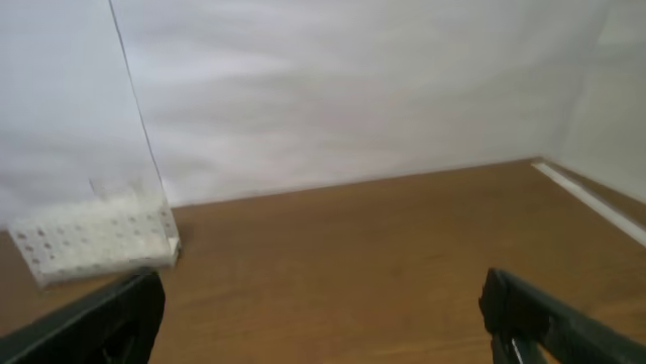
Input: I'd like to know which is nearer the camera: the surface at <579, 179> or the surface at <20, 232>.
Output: surface at <20, 232>
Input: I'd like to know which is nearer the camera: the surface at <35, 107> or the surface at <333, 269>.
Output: surface at <333, 269>
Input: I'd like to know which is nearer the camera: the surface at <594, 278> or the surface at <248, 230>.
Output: surface at <594, 278>
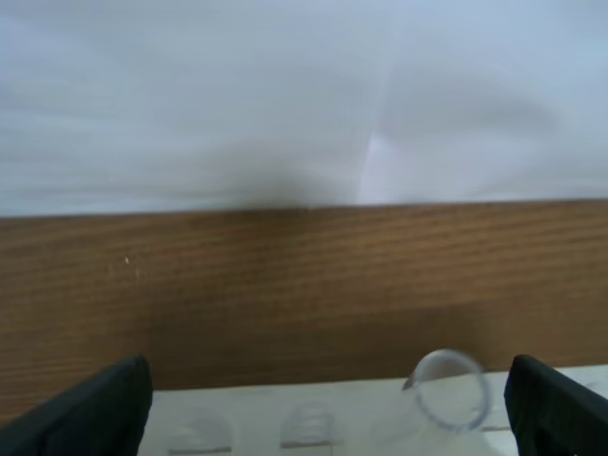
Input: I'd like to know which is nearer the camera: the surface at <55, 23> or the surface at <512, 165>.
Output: surface at <55, 23>
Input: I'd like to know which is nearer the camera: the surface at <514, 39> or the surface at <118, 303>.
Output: surface at <514, 39>
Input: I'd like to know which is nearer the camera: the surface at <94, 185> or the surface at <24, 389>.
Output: surface at <24, 389>
